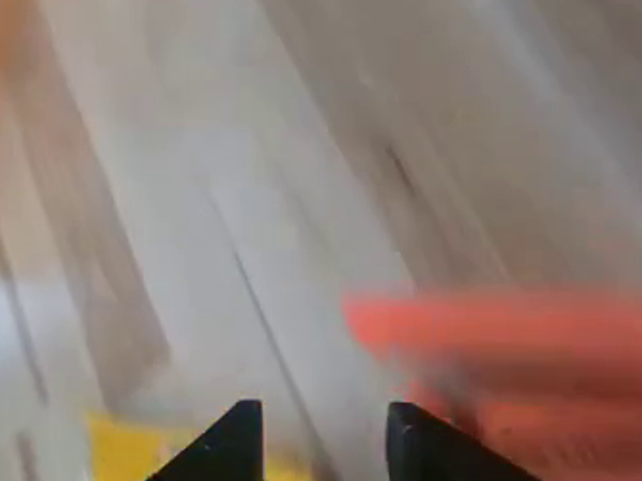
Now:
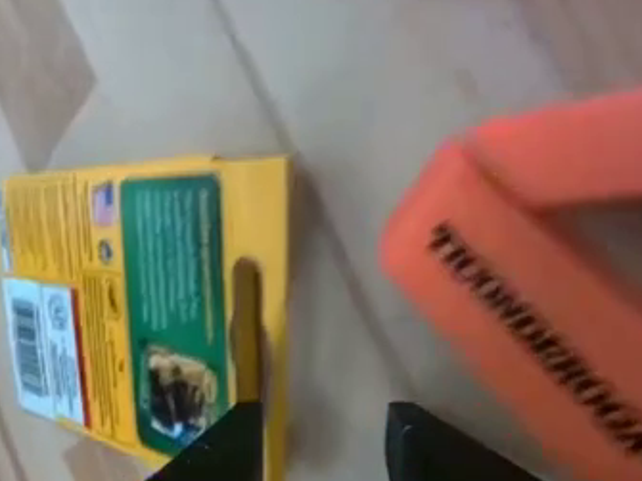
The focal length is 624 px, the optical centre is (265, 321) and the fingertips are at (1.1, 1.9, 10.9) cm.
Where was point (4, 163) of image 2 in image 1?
[88, 394]
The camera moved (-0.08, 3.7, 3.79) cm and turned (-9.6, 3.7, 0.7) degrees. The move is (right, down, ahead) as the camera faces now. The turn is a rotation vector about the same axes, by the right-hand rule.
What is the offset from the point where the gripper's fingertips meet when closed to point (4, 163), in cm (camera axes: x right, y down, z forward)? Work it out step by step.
Match in image 1: (88, 394)
Lens distortion: small
Corrected for the turn = (88, 394) rotated by (9.6, -3.7, -0.7) degrees = (45, 292)
Disparity in y = 292 - 163 = 129 px
Pixels from centre = 292 - 321 = -29 px
Depth = (focal length × move down - pixels from centre × move ahead) / disparity = (624 × 3.7 - (-29) × 3.79) / 129 = (2308.8 - (-109.91)) / 129 = 2418.71 / 129 = 18.7 cm
Right of the camera = (x - centre x) × depth / focal length = (4 - 265) × 18.7 / 624 = -7.8 cm
Down from the camera = (y - centre y) × depth / focal length = (163 - 321) × 18.7 / 624 = -4.7 cm
Offset = (right, down, depth) - fingertips = (-7.8, -4.7, 18.7) - (1.1, 1.9, 10.9) = (-8.9, -6.6, 7.8) cm
If I closed now, would that point be between the fingertips? no
